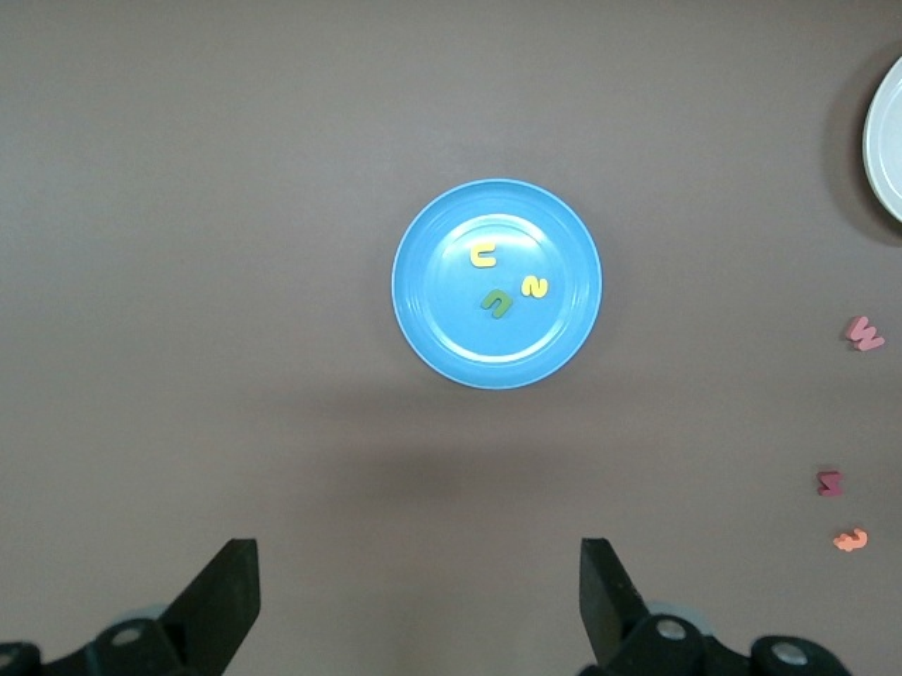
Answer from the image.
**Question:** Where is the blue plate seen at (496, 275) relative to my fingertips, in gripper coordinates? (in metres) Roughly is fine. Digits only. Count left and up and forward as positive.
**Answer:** -0.05, 0.10, 0.38

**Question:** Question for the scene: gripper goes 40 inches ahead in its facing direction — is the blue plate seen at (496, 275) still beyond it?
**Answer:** nope

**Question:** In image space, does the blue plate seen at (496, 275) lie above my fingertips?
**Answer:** yep

